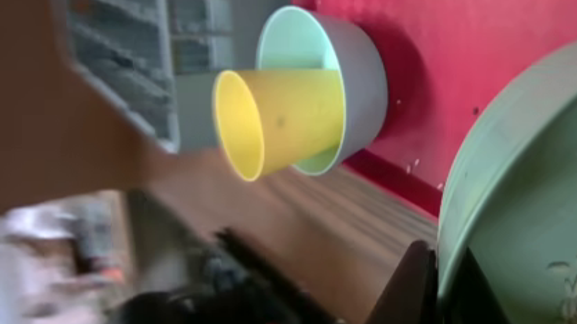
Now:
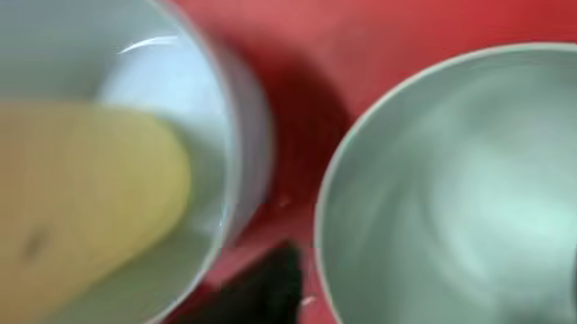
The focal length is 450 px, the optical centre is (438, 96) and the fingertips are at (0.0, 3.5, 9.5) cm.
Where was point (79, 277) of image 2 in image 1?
[303, 143]
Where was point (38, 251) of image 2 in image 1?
[282, 125]
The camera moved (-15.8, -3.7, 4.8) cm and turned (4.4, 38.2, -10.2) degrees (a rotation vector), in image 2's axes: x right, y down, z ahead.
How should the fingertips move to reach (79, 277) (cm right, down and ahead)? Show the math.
Same point in image 1: (303, 143)
Lens distortion: small
Without the rotation = (303, 143) rotated by (-4.4, -38.2, 10.2) degrees = (-225, 142)
Parallax in x = -225 - 79 = -304 px
Pixels from centre = -225 - 438 = -663 px
Depth = (focal length × move right - pixels from centre × move ahead) / parallax = (450 × (-15.8) - (-663) × 4.8) / (-304) = (-7110 - (-3182.4)) / (-304) = -3927.6 / (-304) = 12.9 cm
Right of the camera ≈ -10.4 cm
Down from the camera ≈ 5.3 cm
Offset = (right, down, depth) - fingertips = (-10.4, 5.3, 12.9) - (0.0, 3.5, 9.5) = (-10.4, 1.8, 3.4) cm
Would closing now pinch that exact spot? no
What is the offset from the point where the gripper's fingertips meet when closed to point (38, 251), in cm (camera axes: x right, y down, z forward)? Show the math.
Same point in image 1: (282, 125)
Lens distortion: small
Without the rotation = (282, 125) rotated by (-4.4, -38.2, 10.2) degrees = (-277, 105)
Parallax in x = -277 - 38 = -315 px
Pixels from centre = -277 - 438 = -715 px
Depth = (focal length × move right - pixels from centre × move ahead) / parallax = (450 × (-15.8) - (-715) × 4.8) / (-315) = (-7110 - (-3432)) / (-315) = -3678 / (-315) = 11.7 cm
Right of the camera = (x - centre x) × depth / focal length = (38 - 438) × 11.7 / 450 = -10.4 cm
Down from the camera = (y - centre y) × depth / focal length = (251 - 96) × 11.7 / 450 = 4.0 cm
Offset = (right, down, depth) - fingertips = (-10.4, 4.0, 11.7) - (0.0, 3.5, 9.5) = (-10.4, 0.5, 2.2) cm
Would closing now pinch that exact spot? no
